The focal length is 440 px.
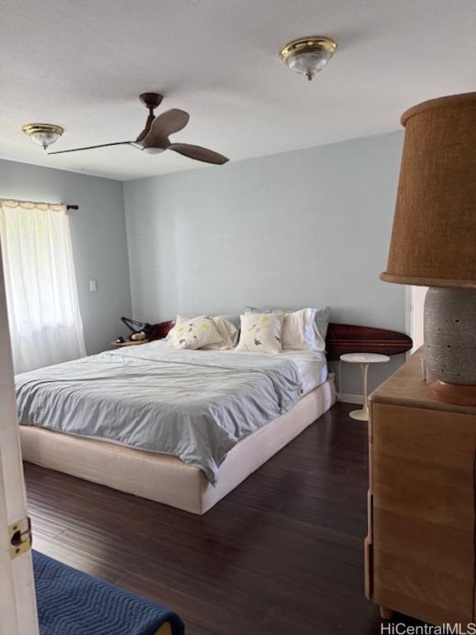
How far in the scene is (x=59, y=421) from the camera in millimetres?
2883

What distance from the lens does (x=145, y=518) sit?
7.71ft

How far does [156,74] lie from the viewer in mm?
2334

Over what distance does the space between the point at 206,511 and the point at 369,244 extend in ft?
8.76

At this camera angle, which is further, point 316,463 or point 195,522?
point 316,463

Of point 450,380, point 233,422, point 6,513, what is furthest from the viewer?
point 233,422

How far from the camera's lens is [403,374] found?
5.54 feet

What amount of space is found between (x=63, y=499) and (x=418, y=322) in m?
2.64

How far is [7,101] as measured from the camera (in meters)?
2.62

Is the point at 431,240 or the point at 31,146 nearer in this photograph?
the point at 431,240

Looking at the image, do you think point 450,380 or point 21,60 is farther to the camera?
point 21,60

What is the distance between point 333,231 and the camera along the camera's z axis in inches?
160

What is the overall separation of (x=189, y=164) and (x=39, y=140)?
167 centimetres

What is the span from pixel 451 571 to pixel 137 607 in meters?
0.99

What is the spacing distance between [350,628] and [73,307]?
12.6ft

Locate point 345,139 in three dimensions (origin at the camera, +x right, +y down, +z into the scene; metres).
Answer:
(0.95, -1.58, 3.87)

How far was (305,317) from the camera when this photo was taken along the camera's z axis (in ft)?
13.1

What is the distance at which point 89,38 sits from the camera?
1.96 meters

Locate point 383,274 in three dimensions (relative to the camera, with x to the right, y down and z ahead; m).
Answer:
(0.38, -0.11, 1.14)

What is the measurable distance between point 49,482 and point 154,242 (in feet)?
10.1

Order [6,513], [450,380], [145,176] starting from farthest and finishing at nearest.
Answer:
[145,176] > [450,380] > [6,513]

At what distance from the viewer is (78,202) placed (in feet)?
15.4

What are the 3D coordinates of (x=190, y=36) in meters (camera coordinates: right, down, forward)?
(-0.22, -1.27, 1.98)
